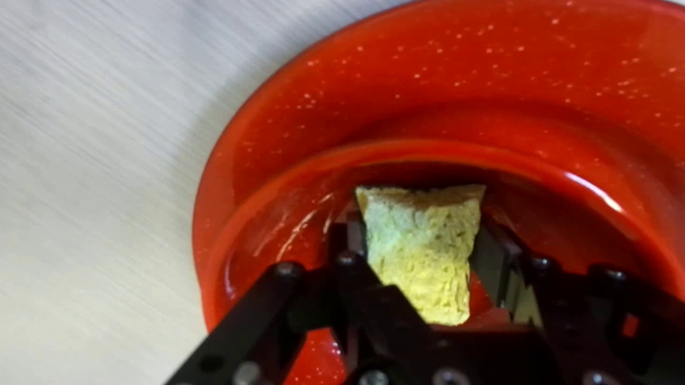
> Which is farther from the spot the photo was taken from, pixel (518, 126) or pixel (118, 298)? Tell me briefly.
Pixel (118, 298), by depth.
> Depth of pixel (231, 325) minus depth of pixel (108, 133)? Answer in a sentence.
Depth difference is -0.098 meters.
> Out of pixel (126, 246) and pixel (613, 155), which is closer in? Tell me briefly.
Closer: pixel (613, 155)
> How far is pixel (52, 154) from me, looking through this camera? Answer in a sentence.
The depth is 0.209 meters.
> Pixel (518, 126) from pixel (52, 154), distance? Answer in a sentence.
It's about 0.227 meters.
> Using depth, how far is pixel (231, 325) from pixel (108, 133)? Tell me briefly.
Roughly 0.145 meters in a straight line.
